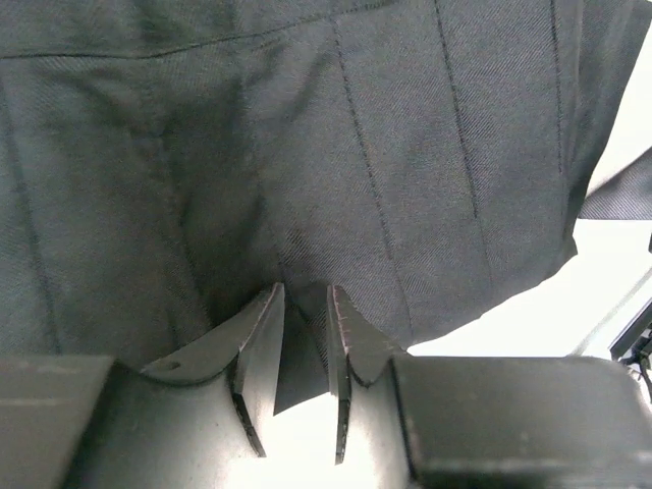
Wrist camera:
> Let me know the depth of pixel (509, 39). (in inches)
6.8 inches
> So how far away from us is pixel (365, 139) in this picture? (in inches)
6.1 inches
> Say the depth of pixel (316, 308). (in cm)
16.4 centimeters
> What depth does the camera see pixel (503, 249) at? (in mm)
202 millimeters
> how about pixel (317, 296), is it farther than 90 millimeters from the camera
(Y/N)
Y
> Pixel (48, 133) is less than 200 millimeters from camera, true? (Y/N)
Y
